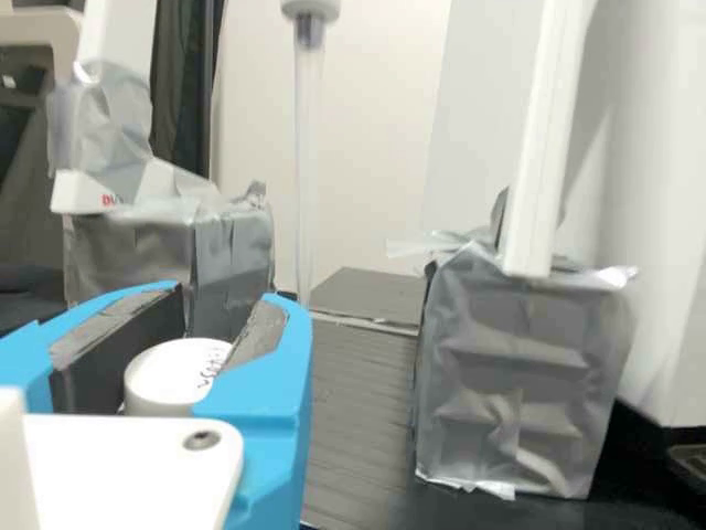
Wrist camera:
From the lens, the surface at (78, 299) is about 32.1 cm away.
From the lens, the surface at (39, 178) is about 112.4 cm away.
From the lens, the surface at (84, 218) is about 30.7 cm away.
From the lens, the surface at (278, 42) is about 118.2 cm away.
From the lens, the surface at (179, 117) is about 122.0 cm away.
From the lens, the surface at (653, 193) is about 25.0 cm away.
